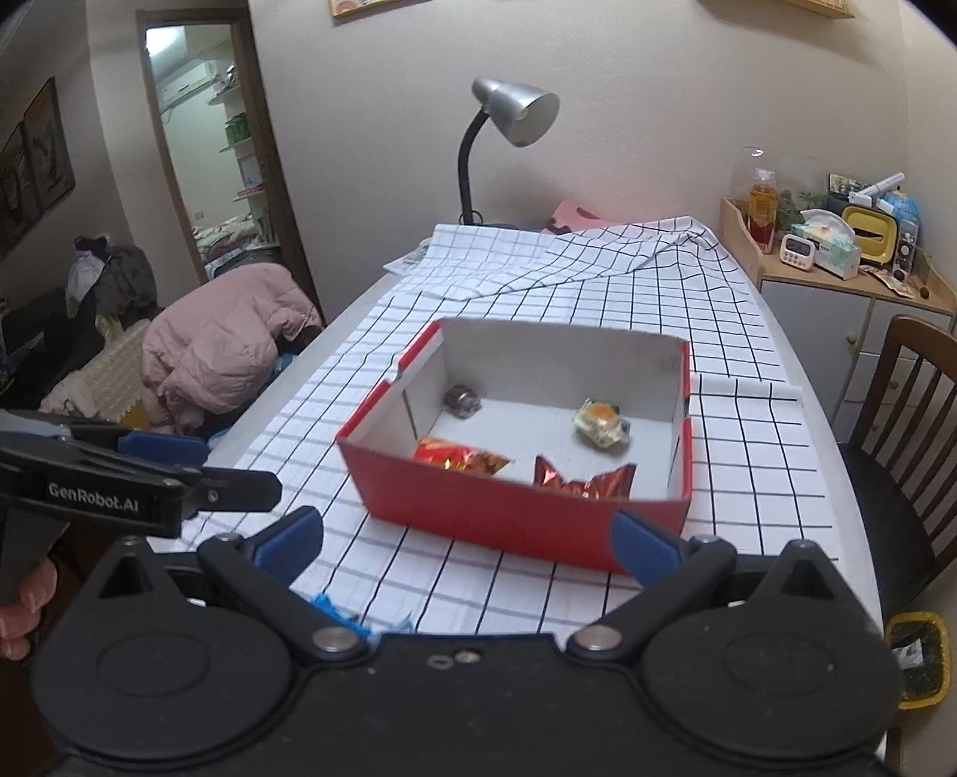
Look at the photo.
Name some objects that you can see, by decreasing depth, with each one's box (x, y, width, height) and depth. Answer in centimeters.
- pink jacket: [142, 263, 179, 170], 100.1 cm
- orange bottle: [748, 169, 31, 85], 70.6 cm
- silver desk lamp: [458, 77, 102, 148], 69.5 cm
- white digital timer: [779, 234, 37, 37], 69.4 cm
- red cardboard box: [337, 318, 354, 253], 52.2 cm
- dark wrapped candy: [443, 385, 38, 34], 51.4 cm
- red wrapped candy: [413, 436, 97, 40], 39.7 cm
- red wrapped candy: [534, 455, 102, 44], 34.8 cm

